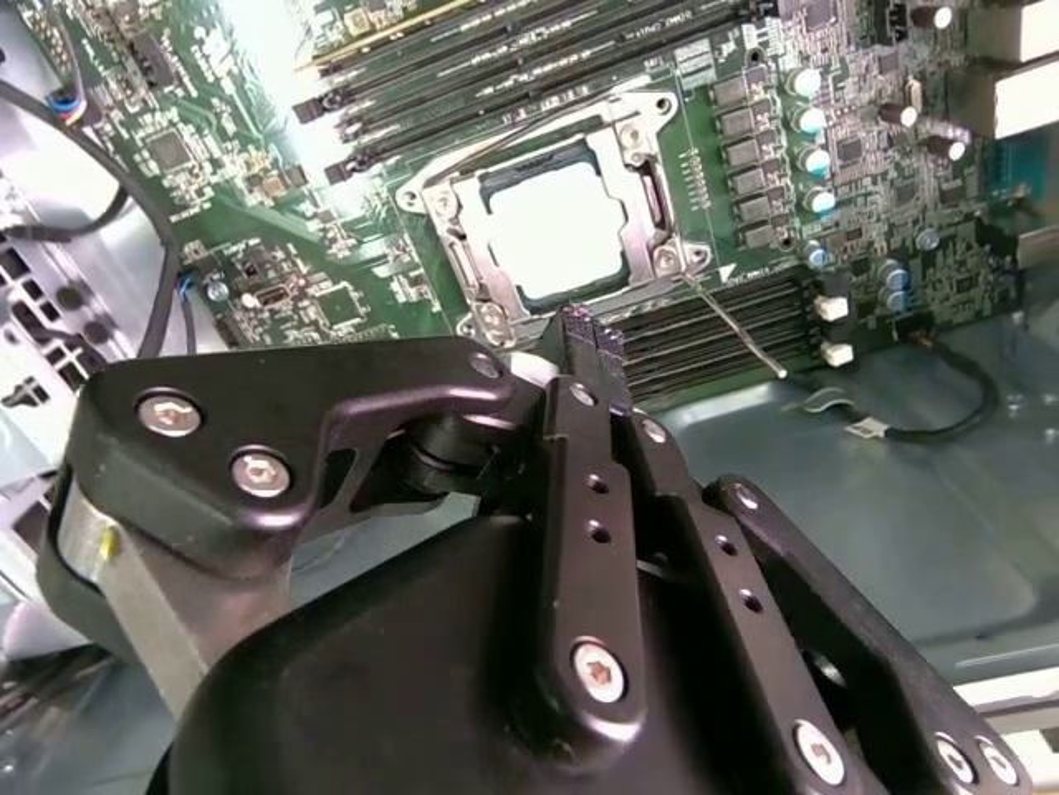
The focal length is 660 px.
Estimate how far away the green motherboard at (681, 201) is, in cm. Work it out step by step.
Physical size: about 30.3 cm
Edge pixels: (158, 201), (990, 201)
Apparent size = 990 - 158 = 832 px
Distance from the camera = focal length * physical size / apparent size = 660 * 30.3 / 832 = 24.0 cm
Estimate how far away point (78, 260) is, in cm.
26.8
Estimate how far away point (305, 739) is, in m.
0.05
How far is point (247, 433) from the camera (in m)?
0.07
